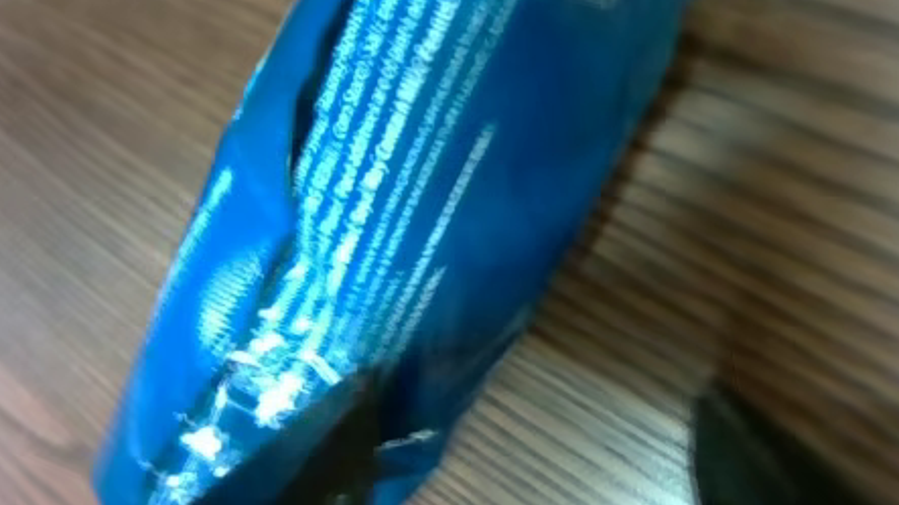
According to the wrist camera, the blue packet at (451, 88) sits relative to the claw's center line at five centimetres up.
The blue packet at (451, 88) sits eight centimetres from the camera.
